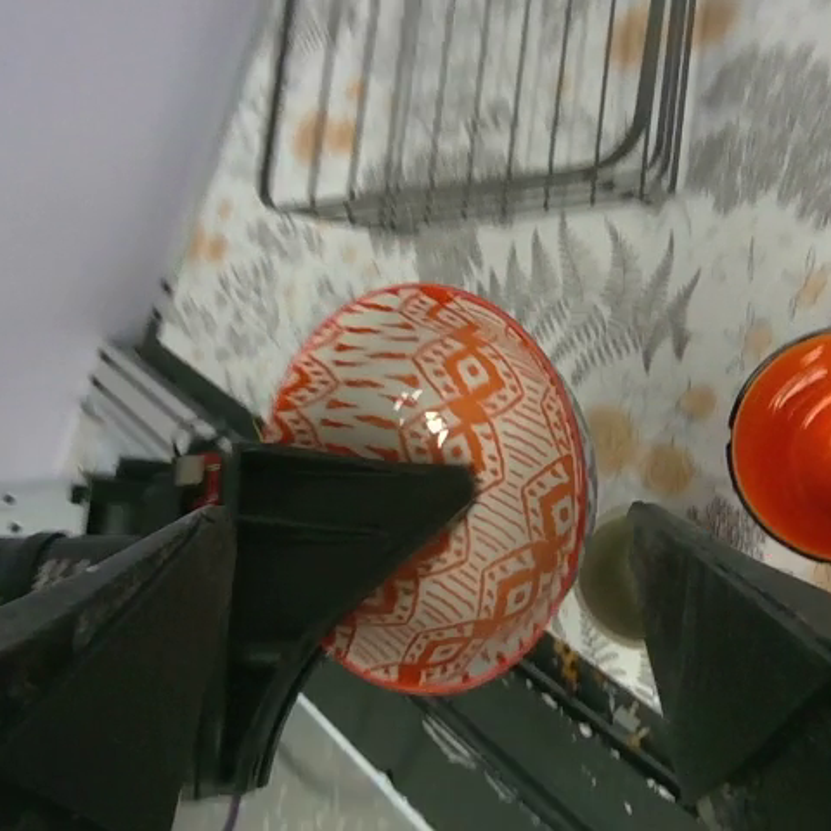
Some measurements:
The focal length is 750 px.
Forward distance along the approach axis, fingertips to the patterned bowl at (423, 381)?
Answer:
Roughly 3.3 inches
To get my fingers lined up with the patterned bowl at (423, 381), which way and how far do I move sideways?
Answer:
Left by 0.1 inches
